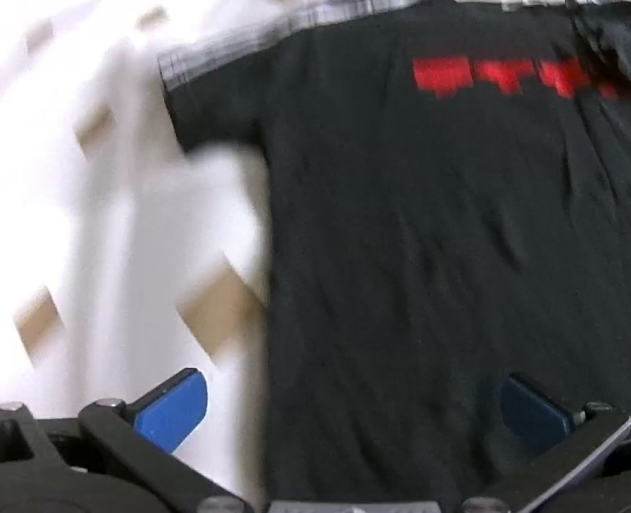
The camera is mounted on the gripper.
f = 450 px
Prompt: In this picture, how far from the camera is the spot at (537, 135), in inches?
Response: The spot at (537, 135) sits about 10.2in away.

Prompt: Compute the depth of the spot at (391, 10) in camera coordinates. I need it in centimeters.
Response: Maybe 34.2cm.

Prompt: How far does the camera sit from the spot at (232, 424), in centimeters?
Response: 21.8cm.

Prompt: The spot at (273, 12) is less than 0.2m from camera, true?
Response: no

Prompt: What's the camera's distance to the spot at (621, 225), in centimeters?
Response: 22.5cm from the camera.

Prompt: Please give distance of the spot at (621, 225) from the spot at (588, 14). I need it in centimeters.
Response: 22.0cm

